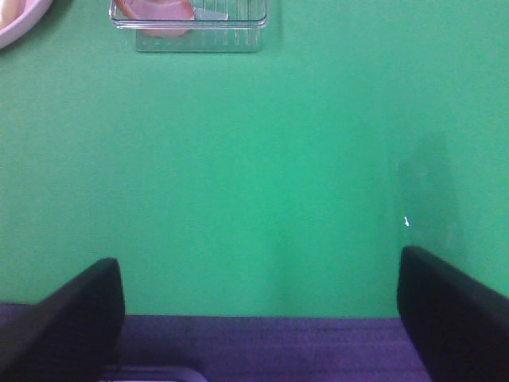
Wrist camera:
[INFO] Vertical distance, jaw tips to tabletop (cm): 20.6
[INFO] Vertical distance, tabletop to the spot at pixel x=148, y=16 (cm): 3.9
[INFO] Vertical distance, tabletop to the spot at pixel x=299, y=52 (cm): 0.0
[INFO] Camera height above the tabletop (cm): 33.1
